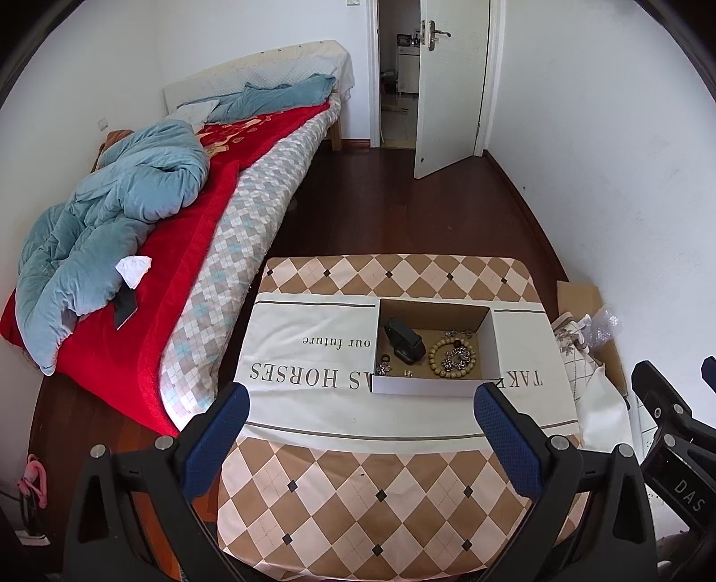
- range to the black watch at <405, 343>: 397 mm
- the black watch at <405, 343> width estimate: 76 mm
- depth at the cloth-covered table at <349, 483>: 312 mm
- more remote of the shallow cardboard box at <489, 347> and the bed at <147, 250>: The bed
